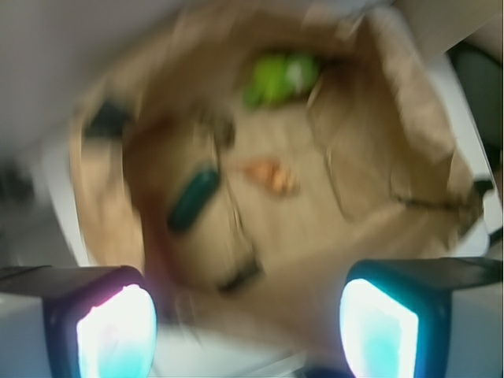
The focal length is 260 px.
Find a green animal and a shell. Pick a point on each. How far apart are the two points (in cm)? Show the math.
Green animal: at (276, 76), depth: about 22.5 cm
Shell: at (270, 176), depth: about 23.5 cm
Difference in the image plane: about 8.7 cm
Depth difference = 23.5 - 22.5 = 1.0 cm
Distance = sqrt(difference in the image plane^2 + depth difference^2) = sqrt(8.7^2 + 1.0^2) = 8.8 cm
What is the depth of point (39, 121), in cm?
23.1
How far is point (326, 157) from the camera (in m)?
0.259
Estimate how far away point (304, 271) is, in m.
0.247
